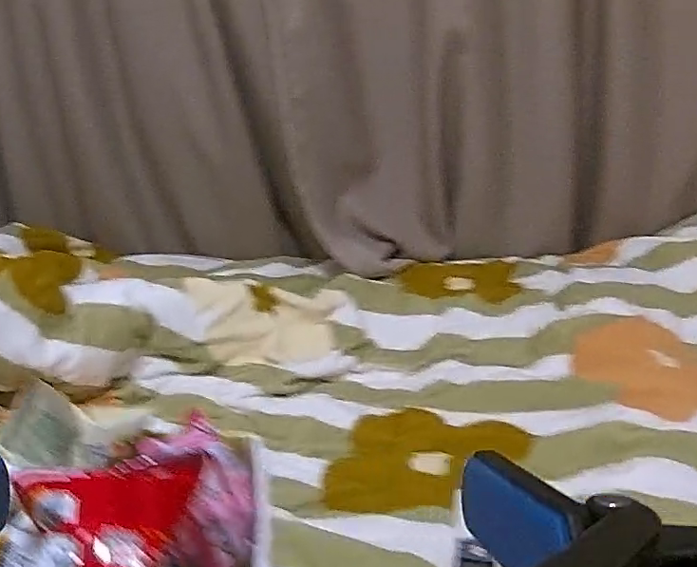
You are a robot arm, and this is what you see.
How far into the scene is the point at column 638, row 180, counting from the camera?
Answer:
1393 millimetres
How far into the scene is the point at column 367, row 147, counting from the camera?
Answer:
1400 millimetres
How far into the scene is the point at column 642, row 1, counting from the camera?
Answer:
1225 millimetres
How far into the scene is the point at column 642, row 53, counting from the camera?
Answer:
1272 millimetres
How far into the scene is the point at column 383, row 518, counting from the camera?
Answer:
800 millimetres
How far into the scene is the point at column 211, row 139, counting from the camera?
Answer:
1450 millimetres
